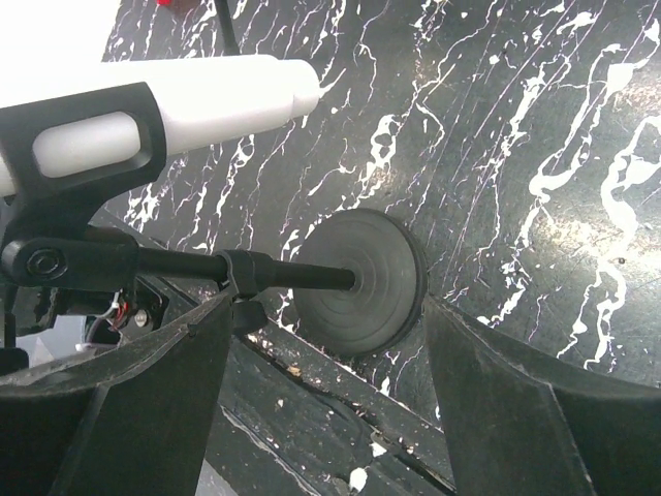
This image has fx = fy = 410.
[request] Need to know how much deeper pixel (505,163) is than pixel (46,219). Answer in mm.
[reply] 146
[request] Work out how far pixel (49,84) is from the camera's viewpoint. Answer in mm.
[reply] 117
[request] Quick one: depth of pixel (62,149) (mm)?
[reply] 117
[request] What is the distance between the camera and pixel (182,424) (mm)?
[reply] 99
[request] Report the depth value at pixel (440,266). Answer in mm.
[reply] 292
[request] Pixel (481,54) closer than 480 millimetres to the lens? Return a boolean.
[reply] true
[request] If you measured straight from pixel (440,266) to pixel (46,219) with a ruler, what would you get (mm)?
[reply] 236
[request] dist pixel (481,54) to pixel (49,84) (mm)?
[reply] 281
